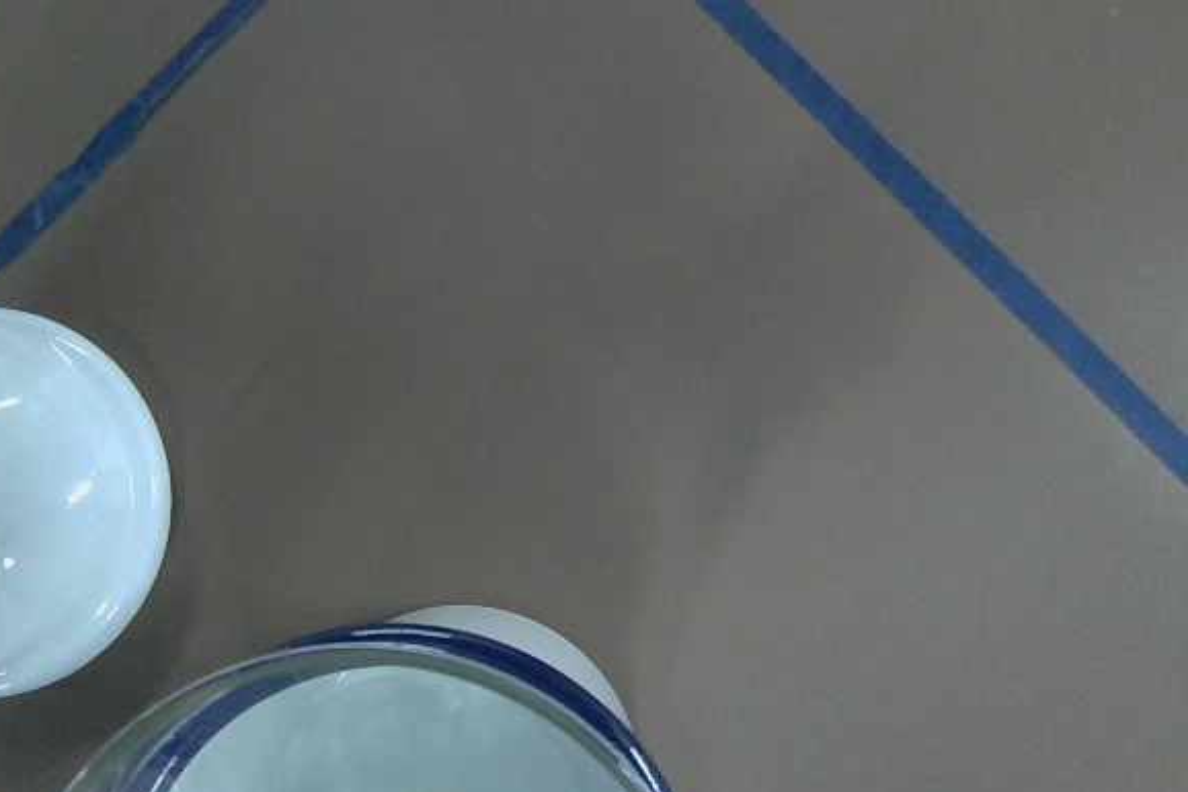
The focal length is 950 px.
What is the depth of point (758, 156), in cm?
26.1
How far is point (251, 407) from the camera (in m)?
0.27
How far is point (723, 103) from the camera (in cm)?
26.2
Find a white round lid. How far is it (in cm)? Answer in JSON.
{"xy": [23, 487], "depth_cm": 25.1}
